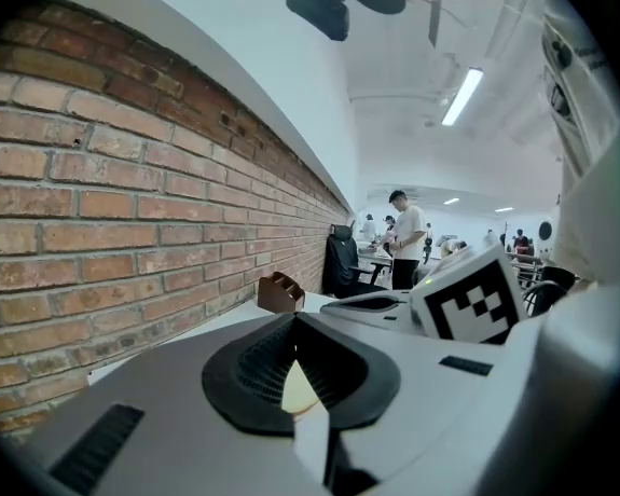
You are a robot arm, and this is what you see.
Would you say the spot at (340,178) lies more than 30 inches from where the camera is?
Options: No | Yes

Yes

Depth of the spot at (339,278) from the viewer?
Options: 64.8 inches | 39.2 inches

64.8 inches

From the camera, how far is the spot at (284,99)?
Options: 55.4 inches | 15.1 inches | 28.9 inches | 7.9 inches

15.1 inches

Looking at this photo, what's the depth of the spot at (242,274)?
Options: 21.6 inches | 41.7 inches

21.6 inches

